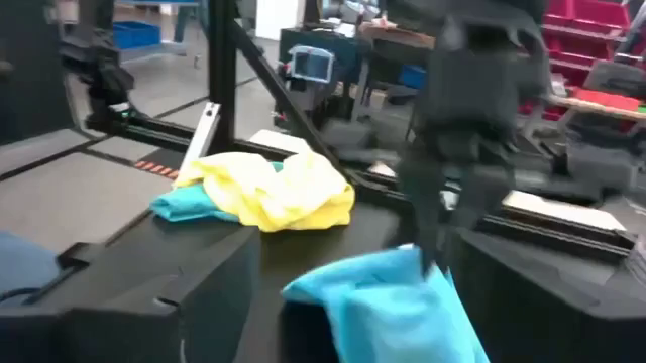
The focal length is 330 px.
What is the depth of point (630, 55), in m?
3.232
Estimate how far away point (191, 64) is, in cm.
406.0
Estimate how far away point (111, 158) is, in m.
2.069
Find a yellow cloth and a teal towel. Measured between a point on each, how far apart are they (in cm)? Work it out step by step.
Yellow cloth: pixel (299, 198), depth: about 40.0 cm
Teal towel: pixel (185, 203), depth: about 42.0 cm
Offset across the image: about 14.8 cm
Depth offset = 42.0 - 40.0 = 2.0 cm
Straight-line distance = sqrt(offset across the image^2 + depth offset^2) = sqrt(14.8^2 + 2.0^2) = 14.9 cm
